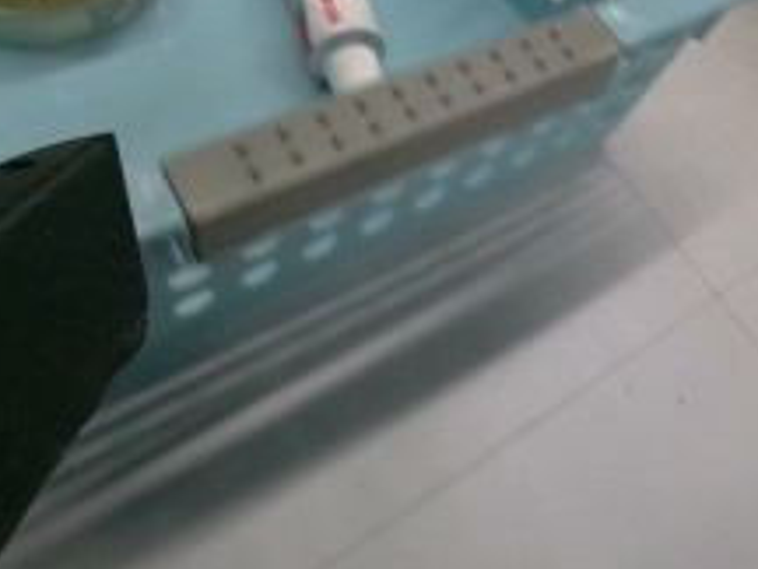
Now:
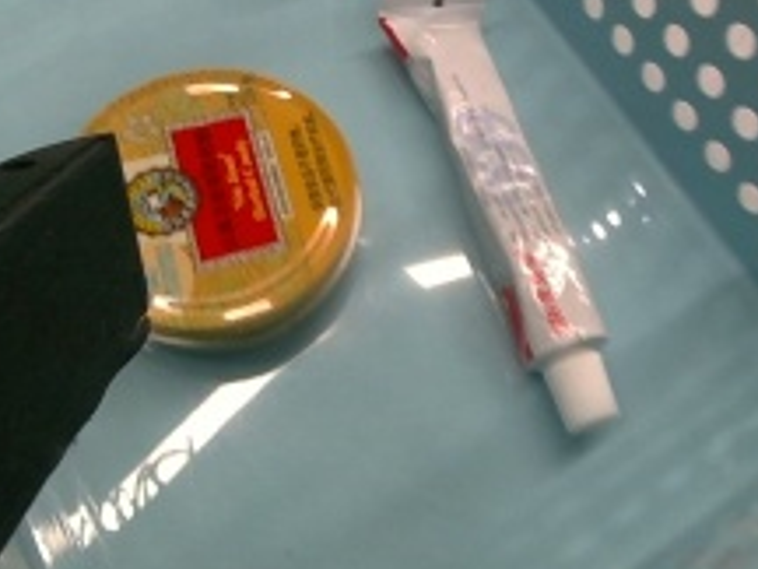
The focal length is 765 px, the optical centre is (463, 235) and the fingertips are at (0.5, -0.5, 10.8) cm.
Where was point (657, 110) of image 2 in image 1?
out of view
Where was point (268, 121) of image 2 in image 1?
out of view
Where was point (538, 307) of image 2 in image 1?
[319, 7]
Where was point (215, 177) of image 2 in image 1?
out of view
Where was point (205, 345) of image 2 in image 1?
out of view
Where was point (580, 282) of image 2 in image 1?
out of view
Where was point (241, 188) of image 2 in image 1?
out of view
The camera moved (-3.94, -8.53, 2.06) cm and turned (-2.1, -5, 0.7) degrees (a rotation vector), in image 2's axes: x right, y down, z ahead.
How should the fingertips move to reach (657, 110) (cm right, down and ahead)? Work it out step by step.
Same point in image 1: out of view, so can't triangulate
Depth by eye ≈ 22.3 cm
Right of the camera = (x - centre x) * depth / focal length = (657 - 463) * 22.3 / 765 = 5.7 cm
Down from the camera = (y - centre y) * depth / focal length = (110 - 235) * 22.3 / 765 = -3.6 cm
From the fingertips = (right, down, depth) - fingertips = (5.7, -3.6, 22.3) - (0.5, -0.5, 10.8) = (5.2, -3.1, 11.5) cm
Would the fingertips close on that exact spot? no
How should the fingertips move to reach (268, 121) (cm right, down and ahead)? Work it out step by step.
Same point in image 1: out of view, so can't triangulate
Depth by eye ≈ 19.0 cm
Right of the camera = (x - centre x) * depth / focal length = (268 - 463) * 19.0 / 765 = -4.8 cm
Down from the camera = (y - centre y) * depth / focal length = (121 - 235) * 19.0 / 765 = -2.8 cm
From the fingertips = (right, down, depth) - fingertips = (-4.8, -2.8, 19.0) - (0.5, -0.5, 10.8) = (-5.3, -2.3, 8.2) cm
Would the fingertips close on that exact spot? no
